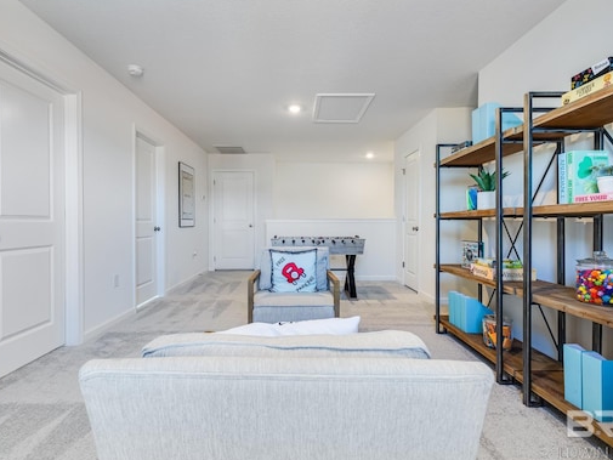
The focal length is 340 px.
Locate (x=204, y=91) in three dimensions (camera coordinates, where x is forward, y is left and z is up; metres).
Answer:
(3.49, 1.05, 1.42)

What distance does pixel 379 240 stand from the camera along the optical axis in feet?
19.0

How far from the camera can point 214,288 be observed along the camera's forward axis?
489cm

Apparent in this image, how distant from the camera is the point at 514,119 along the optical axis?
2316mm

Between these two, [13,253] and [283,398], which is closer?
[283,398]

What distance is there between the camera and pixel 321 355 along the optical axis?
0.75 m

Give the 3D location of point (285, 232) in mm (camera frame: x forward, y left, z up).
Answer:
(5908, 365, -45)

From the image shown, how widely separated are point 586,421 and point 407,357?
137 cm

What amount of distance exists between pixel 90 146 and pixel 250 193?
3870mm

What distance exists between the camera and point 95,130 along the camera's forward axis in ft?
9.43

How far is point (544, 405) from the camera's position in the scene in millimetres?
1833

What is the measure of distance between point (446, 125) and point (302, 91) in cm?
177

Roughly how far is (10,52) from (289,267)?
2335 millimetres

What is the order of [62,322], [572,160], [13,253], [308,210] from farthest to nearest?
[308,210]
[62,322]
[13,253]
[572,160]

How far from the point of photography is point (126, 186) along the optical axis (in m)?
3.38

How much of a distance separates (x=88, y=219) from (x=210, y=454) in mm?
2704

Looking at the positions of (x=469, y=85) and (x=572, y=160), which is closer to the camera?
(x=572, y=160)

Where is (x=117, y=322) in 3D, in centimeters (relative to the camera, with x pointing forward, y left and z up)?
(317, 178, -87)

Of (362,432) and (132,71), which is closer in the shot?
(362,432)

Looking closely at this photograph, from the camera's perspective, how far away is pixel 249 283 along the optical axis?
2.67m

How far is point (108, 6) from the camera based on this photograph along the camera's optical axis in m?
2.12

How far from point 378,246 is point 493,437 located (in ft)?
14.1

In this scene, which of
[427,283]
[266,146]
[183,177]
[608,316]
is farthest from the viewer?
[266,146]
